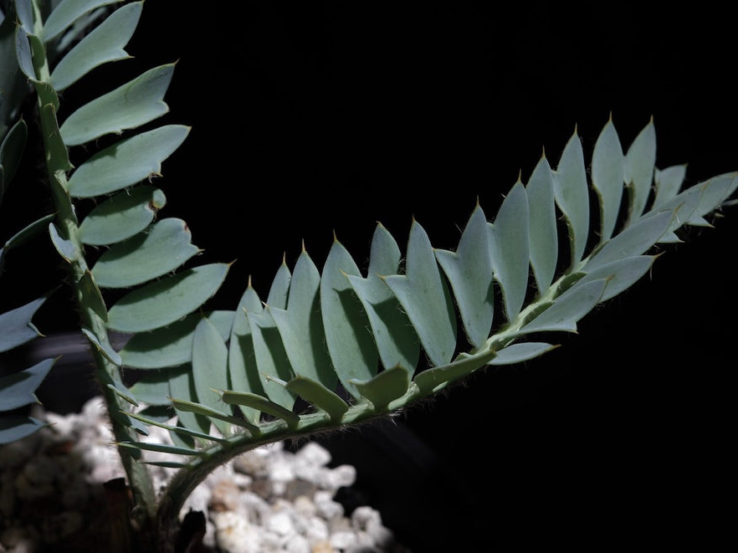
Prompt: Looking at this photo, what's the depth of the pointed leaflet near (x=345, y=320)? A rough figure will do.
Response: roughly 272mm

Prompt: Looking at this photo, what's the depth of the spot at pixel (x=129, y=222)? A rough figure will do.
Response: roughly 298mm

Prompt: Looking at this photo, what's the depth of the spot at pixel (x=109, y=112)? A rough figure will do.
Response: roughly 295mm

Prompt: Looking at this photo, what's the depth of the spot at pixel (x=115, y=199)? A rough figure will do.
Response: roughly 302mm

Prompt: Looking at this photo, what's the depth of the spot at pixel (x=179, y=349)? A rough figure will do.
Response: roughly 317mm

Prompt: Between the pointed leaflet near (x=345, y=320) and the spot at pixel (x=179, y=349), how far is it? A rough figure will do.
Response: roughly 65mm

